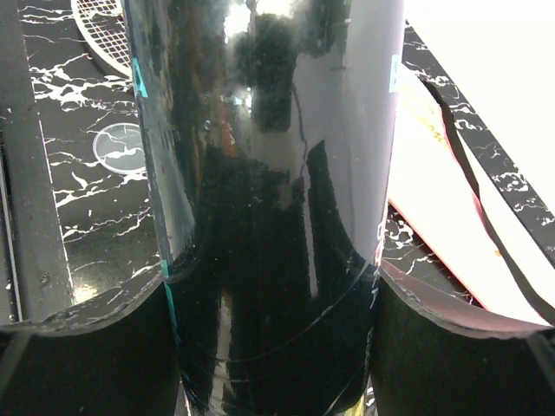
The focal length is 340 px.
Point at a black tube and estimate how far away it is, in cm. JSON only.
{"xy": [266, 100], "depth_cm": 6.3}
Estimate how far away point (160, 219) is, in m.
0.082
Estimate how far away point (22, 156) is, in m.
0.343
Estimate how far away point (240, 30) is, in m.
0.058
